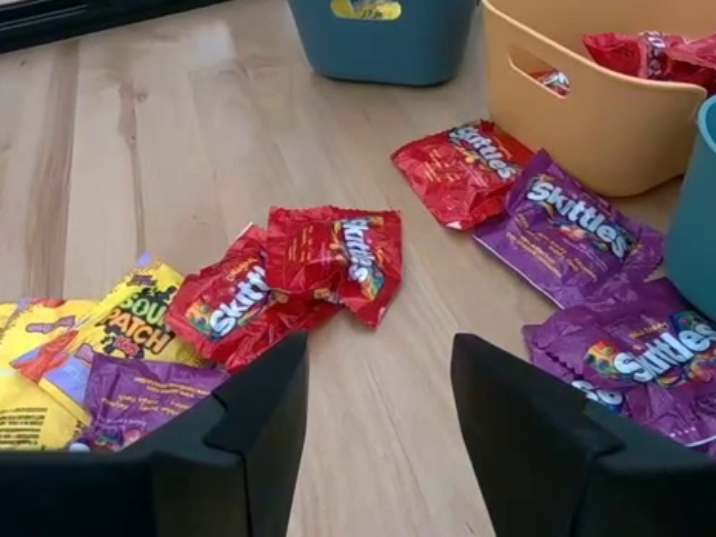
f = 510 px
> I want to know how far the red candy packet @ (462,165) is from the orange bin @ (616,130).
The orange bin @ (616,130) lies at a distance from the red candy packet @ (462,165) of about 8.1 centimeters.
> Kindly provide the distance between the teal bin @ (384,30) and the purple packet @ (565,239).
In the real scene, the teal bin @ (384,30) and the purple packet @ (565,239) are separated by 19.0 centimeters, point to point.
> The purple packet @ (565,239): how wide?
The estimated width of the purple packet @ (565,239) is 7.2 centimeters.
